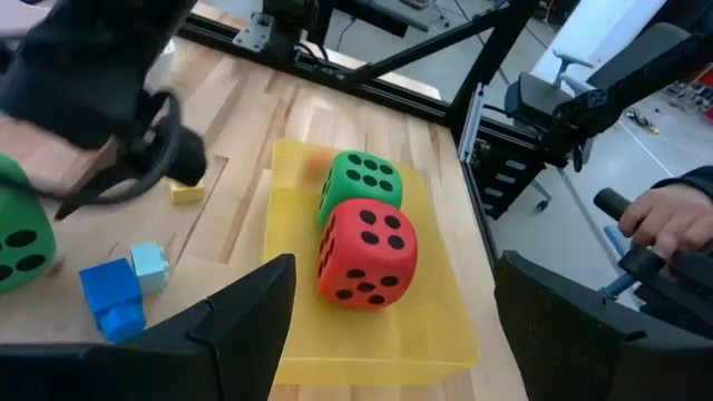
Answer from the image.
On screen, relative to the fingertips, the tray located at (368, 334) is lower.
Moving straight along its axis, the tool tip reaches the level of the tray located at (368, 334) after 190 mm.
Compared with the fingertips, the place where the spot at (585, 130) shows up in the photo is higher.
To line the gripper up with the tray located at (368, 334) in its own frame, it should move 3 mm left and 184 mm down.
